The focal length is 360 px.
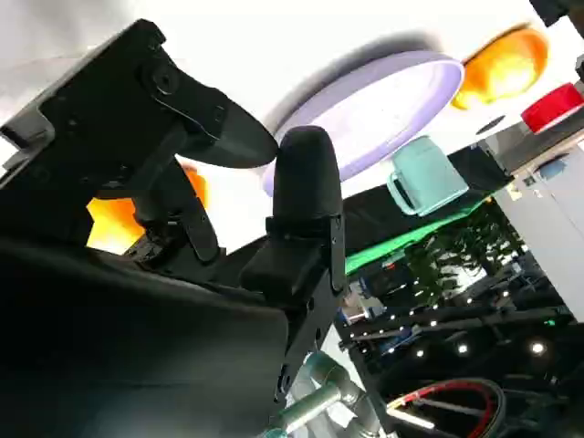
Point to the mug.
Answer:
(424, 172)

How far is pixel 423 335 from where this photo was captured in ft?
14.967

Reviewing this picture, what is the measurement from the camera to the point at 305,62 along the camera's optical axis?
0.721 ft

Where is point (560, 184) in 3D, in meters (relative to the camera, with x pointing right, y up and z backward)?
(1.561, 0.220, -2.060)

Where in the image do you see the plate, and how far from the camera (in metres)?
[383,100], 0.316 metres

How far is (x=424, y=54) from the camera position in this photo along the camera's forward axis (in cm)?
23.8

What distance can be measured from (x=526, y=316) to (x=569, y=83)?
4.077m

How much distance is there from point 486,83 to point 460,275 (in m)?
3.942

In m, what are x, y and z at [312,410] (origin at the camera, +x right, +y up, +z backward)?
(0.074, -0.695, -1.315)

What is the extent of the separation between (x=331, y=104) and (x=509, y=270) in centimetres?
452.1

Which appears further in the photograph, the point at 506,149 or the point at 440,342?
the point at 440,342

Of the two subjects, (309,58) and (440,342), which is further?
(440,342)

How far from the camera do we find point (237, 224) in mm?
465

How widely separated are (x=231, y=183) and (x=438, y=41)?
0.681 feet

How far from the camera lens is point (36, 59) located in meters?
0.139

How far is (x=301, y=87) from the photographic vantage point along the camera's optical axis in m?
0.240

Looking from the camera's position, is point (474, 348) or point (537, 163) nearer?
point (537, 163)

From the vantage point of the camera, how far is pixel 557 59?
47.5 cm

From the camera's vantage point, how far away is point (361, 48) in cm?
23.5
